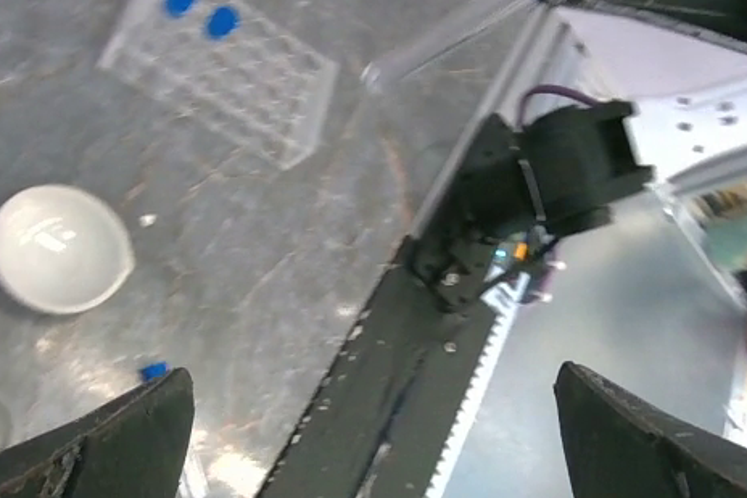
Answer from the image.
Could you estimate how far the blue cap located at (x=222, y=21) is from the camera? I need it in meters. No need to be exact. 0.32 m.
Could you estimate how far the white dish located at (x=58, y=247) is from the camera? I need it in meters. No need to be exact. 0.32 m.
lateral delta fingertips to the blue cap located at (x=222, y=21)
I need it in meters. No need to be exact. About 0.08 m left, I think.
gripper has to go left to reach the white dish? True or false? True
